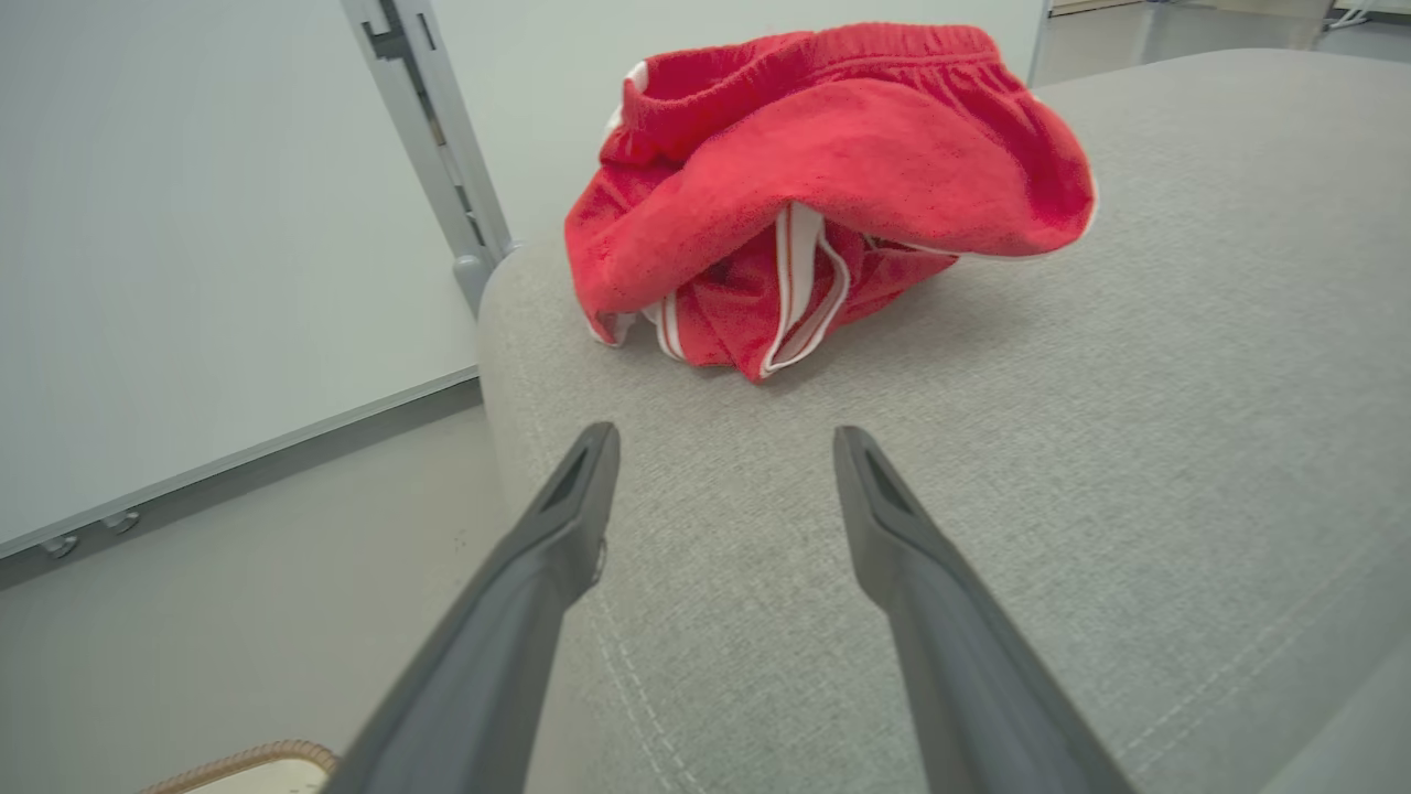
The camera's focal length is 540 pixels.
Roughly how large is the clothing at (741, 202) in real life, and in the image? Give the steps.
True span ≈ 21.6 cm
Edges: (573, 277), (1018, 80)
Span in pixels = sqrt((1018 - 573)^2 + (277 - 80)^2) = 487 px
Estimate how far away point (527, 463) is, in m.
0.294
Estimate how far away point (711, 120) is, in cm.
24.2
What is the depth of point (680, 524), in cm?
21.7
